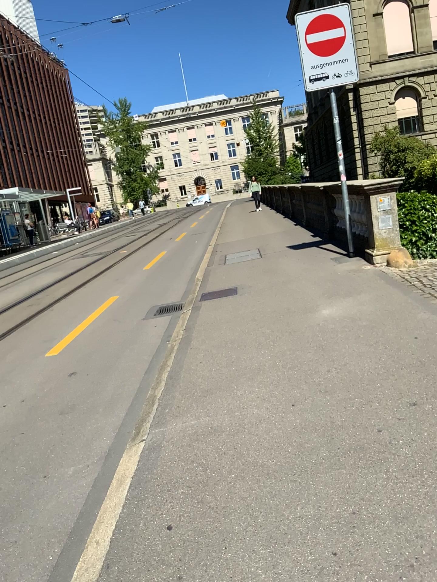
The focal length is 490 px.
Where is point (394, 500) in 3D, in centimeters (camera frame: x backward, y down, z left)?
(-202, 88, -72)

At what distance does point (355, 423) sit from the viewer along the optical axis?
266 cm

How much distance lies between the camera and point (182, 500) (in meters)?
2.31

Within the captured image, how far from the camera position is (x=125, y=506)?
2361 mm

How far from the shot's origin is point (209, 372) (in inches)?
147

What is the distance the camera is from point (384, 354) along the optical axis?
3.48 metres

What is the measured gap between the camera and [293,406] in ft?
9.81

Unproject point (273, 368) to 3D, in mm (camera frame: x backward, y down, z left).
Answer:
(-3602, 584, -397)

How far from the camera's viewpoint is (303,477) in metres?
2.30

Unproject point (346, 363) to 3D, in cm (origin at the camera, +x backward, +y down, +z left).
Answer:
(-344, 53, -89)

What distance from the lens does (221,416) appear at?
3066 millimetres

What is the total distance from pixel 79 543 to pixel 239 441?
952 millimetres

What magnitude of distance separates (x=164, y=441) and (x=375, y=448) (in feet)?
3.99

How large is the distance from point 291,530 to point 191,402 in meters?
1.45

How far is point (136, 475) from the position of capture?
2.61 metres
